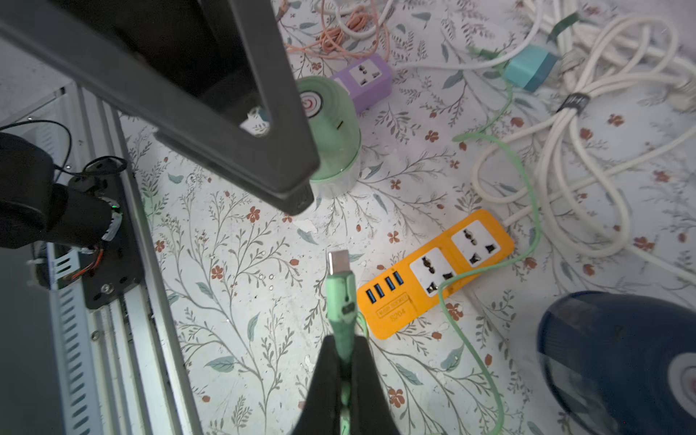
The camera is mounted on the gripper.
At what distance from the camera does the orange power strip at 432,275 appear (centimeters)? 23.6 cm.
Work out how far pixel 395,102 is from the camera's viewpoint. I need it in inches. 13.4 in.
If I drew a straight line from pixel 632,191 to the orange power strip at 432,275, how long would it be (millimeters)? 243 mm.
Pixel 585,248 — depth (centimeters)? 25.4 cm.
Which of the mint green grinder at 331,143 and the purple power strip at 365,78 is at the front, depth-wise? The mint green grinder.
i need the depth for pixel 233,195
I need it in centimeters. 32.8 cm.
